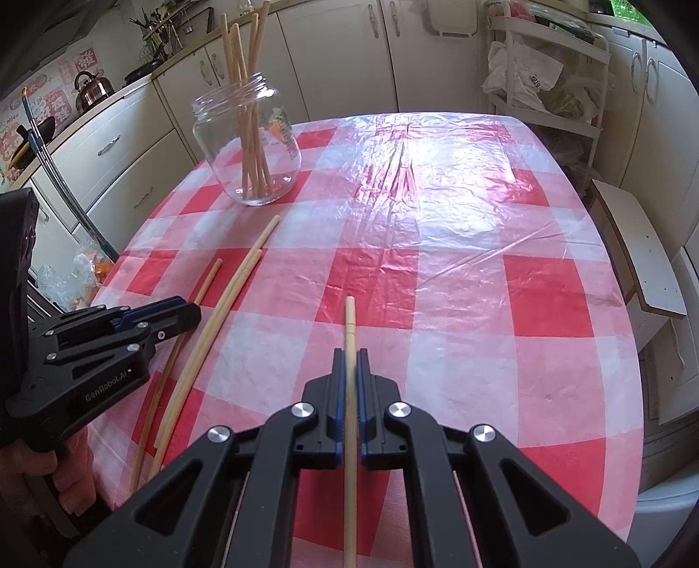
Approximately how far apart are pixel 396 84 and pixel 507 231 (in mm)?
909

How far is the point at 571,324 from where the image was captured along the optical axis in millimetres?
113

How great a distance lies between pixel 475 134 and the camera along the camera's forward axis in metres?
0.25

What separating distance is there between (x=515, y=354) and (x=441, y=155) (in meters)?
0.20

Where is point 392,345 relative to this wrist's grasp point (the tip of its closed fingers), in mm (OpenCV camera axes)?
(20, -10, 4)

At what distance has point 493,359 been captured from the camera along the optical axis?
0.12 meters

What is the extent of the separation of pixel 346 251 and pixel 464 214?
90 millimetres

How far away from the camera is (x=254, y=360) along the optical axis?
0.14 meters

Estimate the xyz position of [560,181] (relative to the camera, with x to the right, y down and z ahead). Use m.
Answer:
(0.196, -0.105, 0.180)

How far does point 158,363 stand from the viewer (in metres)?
0.15

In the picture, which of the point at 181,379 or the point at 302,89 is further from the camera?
the point at 302,89

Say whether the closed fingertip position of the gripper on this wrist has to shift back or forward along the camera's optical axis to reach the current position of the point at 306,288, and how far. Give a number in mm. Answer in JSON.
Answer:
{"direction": "forward", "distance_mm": 37}

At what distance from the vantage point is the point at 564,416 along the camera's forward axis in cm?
8.8

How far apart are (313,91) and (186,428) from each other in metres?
1.11

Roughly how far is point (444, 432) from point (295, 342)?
96mm

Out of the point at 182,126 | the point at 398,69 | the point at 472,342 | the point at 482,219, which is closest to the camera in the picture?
the point at 472,342

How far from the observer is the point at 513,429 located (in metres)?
0.09

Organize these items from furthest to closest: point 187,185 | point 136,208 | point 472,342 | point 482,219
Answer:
point 136,208 → point 187,185 → point 482,219 → point 472,342

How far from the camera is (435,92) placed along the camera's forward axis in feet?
2.36

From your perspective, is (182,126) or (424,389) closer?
(424,389)

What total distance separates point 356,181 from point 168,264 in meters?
0.19

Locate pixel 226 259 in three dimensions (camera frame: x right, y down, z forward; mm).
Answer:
(-101, -27, 200)

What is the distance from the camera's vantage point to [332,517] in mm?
88

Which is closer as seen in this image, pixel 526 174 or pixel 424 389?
pixel 424 389

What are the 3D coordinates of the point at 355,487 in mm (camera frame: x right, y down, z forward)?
(2, 84, 94)

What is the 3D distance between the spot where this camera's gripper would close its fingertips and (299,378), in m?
0.03

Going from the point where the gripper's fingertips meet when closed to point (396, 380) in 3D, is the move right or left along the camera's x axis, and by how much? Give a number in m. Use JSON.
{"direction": "right", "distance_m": 0.020}
